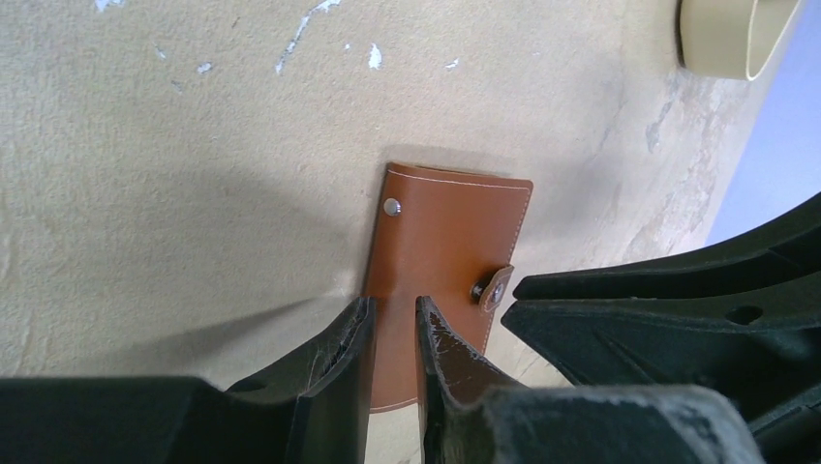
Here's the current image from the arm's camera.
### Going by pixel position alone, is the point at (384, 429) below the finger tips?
yes

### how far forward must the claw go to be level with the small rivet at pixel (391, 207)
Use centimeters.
3.0 centimeters

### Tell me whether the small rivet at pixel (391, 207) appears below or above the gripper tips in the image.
above

